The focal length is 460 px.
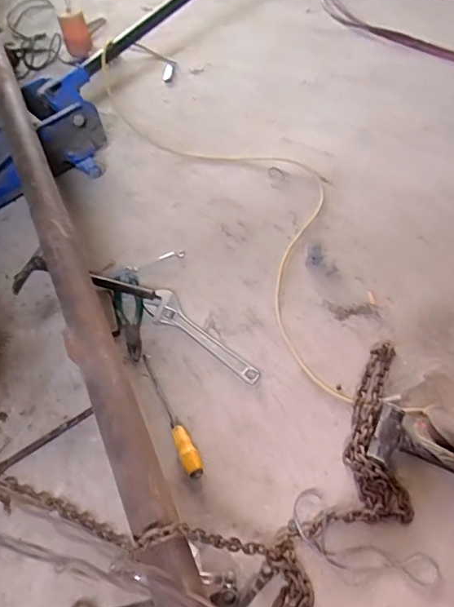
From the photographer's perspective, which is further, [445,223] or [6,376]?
[445,223]

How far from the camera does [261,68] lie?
1395 millimetres

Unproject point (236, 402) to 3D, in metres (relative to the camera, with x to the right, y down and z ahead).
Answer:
(0.018, 0.183, 0.837)

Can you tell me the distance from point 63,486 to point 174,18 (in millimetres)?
1420

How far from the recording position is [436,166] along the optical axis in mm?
1163

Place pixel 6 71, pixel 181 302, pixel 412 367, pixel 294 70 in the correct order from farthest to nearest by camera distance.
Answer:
pixel 294 70, pixel 6 71, pixel 181 302, pixel 412 367

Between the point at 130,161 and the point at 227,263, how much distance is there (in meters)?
0.42

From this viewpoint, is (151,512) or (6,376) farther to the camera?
(6,376)

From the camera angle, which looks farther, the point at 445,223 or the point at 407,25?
the point at 407,25

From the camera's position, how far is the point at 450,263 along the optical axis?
102.1 cm

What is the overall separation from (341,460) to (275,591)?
9.02 inches

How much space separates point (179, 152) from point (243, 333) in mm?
558

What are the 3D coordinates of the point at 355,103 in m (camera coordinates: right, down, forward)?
(0.360, -0.558, 1.301)

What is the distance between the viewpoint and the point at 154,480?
606mm

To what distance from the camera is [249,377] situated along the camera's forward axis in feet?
2.83

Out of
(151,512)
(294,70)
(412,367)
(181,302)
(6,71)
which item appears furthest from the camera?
(294,70)

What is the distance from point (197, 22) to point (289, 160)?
27.37 inches

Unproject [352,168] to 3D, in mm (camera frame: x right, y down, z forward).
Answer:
(316, -339, 1165)

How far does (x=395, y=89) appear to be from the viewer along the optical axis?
131.4 cm

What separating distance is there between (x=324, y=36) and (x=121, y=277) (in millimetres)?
1007

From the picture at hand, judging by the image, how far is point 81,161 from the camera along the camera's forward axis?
1.15 meters

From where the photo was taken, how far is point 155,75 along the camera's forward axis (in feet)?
4.72

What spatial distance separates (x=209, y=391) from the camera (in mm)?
854
